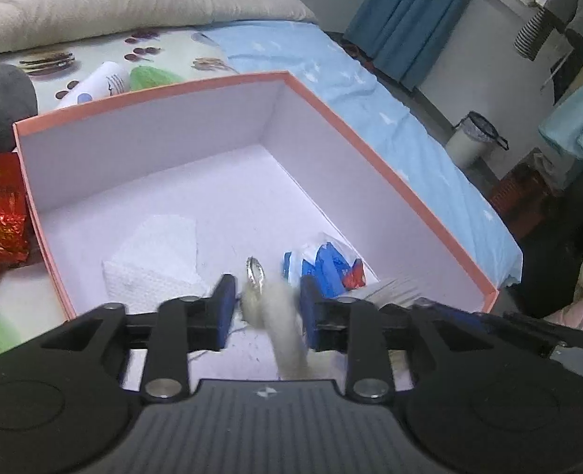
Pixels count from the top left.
Going by depth from the camera, is point column 389, row 170 the nearer one relative to point column 254, row 16?
[A] No
[B] Yes
Answer: B
Give me the range from the camera to the box at column 387, row 170.
[A] 0.34 m
[B] 0.61 m
Answer: A
For this image, determine the depth of point column 554, row 278.
[A] 3.76 m
[B] 1.21 m
[C] 6.64 m
[D] 2.14 m
Answer: B
What's the distance to point column 239, row 247 from the camera position?
[A] 0.17 m
[B] 0.37 m
[C] 0.78 m
Answer: B
How far off is point column 256, row 2 from whoever took this picture?
[A] 0.46 m
[B] 0.69 m
Answer: B
How far does the camera sit from point column 169, row 156?
[A] 0.63 m
[B] 0.37 m
[C] 1.05 m
Answer: B
